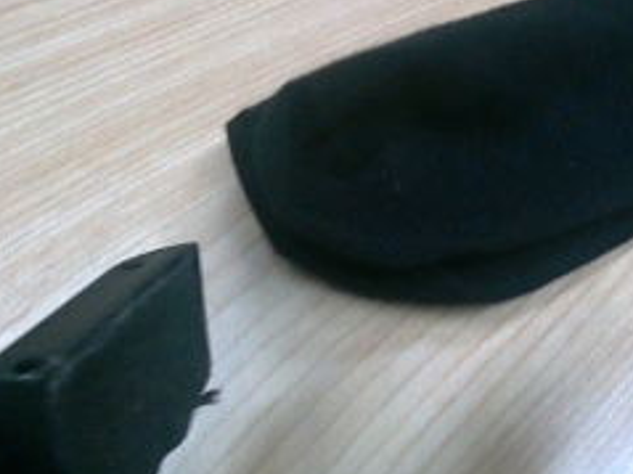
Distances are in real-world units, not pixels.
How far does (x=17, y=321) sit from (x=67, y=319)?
0.220 ft

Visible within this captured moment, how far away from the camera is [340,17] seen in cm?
18.5

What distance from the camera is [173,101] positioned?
16.6cm

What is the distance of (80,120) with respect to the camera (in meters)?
0.162

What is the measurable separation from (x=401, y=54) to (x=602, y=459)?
106mm

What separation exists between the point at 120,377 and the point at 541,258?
0.102 meters

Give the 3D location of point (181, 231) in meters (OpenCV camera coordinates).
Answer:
(-0.031, -0.001, 0.145)

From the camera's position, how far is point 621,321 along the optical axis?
132mm

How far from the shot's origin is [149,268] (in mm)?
88

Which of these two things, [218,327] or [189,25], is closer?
[218,327]

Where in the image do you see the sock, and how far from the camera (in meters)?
(483, 146), 0.147 meters

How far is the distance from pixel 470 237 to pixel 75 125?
0.346 feet

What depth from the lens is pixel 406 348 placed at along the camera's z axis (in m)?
0.129

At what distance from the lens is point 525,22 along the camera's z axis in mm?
154

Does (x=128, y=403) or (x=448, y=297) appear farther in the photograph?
(x=448, y=297)

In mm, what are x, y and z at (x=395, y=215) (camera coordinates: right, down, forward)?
(19, -5, 137)

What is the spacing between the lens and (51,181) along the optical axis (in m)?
0.152

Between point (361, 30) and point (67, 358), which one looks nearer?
point (67, 358)
